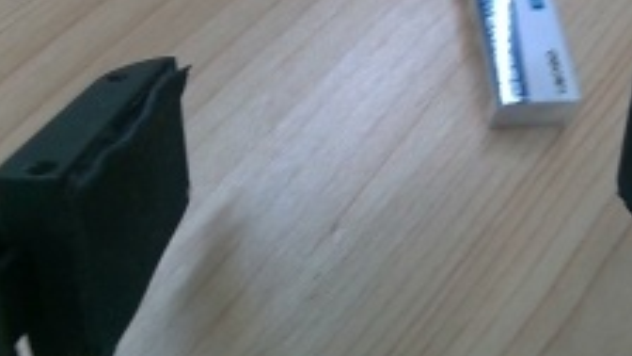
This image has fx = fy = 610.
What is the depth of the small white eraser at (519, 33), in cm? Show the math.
Actual span ≈ 1.8 cm
Edges: (484, 39), (562, 27)
Apparent span = √((562 − 484)² + (39 − 27)²) = 79 px
Distance = focal length × actual span / apparent span = 610 × 1.8 / 79 = 13.9 cm
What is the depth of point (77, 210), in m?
0.068
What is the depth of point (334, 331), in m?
0.114
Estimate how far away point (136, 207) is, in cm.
8.3
